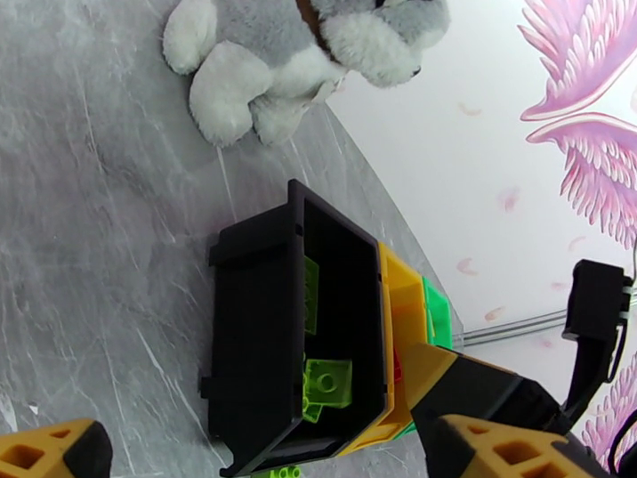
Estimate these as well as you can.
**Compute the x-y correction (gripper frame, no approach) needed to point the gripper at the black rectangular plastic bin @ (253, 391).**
left 1.1 cm; down 7.2 cm

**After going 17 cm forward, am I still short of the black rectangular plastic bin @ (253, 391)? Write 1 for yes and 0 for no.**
0

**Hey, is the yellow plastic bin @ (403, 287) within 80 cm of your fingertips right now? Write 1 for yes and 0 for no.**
1

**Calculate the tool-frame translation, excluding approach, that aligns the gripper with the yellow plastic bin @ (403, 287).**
right 14.7 cm; down 12.5 cm

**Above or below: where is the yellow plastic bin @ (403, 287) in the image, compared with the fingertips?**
above

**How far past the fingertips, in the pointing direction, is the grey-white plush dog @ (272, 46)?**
21.3 cm

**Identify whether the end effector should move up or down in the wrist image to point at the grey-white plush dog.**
up

